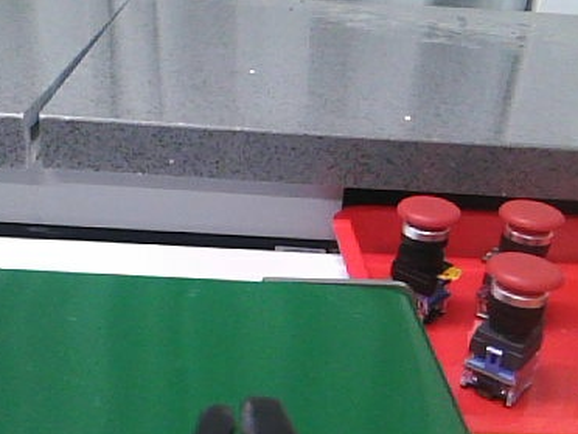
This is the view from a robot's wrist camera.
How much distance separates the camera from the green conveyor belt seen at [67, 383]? 0.294 meters
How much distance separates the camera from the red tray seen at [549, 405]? 0.423 meters
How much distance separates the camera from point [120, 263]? 0.533 meters
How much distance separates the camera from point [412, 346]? 0.345 meters
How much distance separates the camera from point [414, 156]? 0.539 meters
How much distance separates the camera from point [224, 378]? 0.309 meters
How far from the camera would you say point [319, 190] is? 0.558 meters
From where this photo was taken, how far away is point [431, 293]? 0.478 meters
